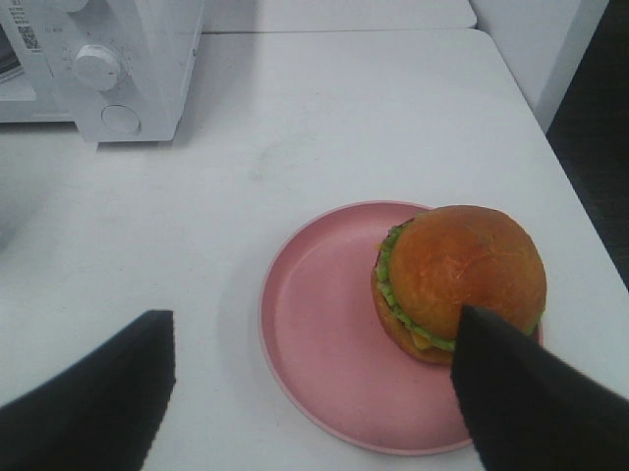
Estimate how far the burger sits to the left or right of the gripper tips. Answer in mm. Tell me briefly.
Approximately 95 mm to the right.
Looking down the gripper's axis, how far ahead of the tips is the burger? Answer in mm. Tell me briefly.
Close to 171 mm.
